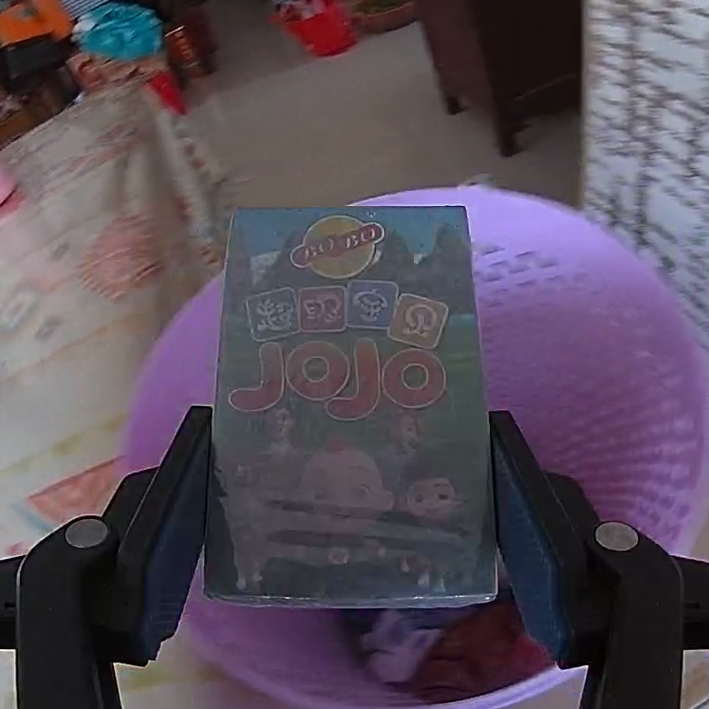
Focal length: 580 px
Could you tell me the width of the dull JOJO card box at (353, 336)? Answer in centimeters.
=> 5.4 centimeters.
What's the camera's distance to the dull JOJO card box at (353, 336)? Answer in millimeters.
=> 120 millimeters.
